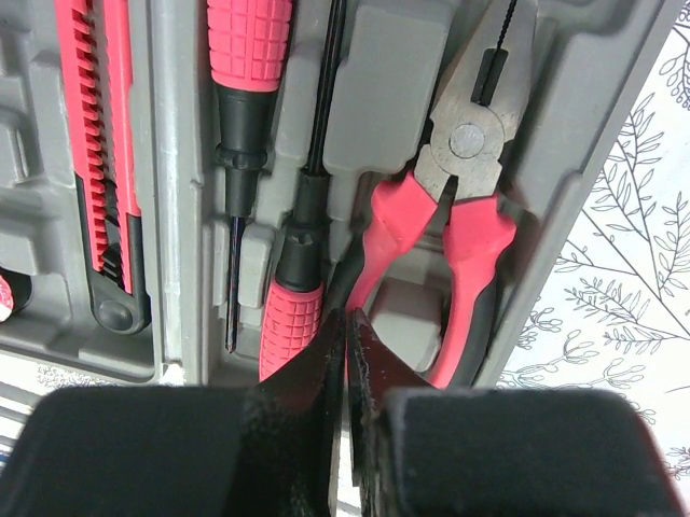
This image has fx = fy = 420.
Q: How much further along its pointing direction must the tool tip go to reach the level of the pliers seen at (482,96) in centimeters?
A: Close to 2.7 cm.
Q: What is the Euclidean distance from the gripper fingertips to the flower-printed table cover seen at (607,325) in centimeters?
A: 10.5 cm from the fingertips.
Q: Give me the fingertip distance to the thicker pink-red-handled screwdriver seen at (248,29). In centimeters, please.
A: The fingertips are 9.3 cm from the thicker pink-red-handled screwdriver seen at (248,29).
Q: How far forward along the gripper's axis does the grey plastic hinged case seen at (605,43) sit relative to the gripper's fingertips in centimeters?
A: Roughly 2.8 cm ahead of the tips.
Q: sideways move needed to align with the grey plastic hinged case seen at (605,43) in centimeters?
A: It comes to 6.5 cm right.
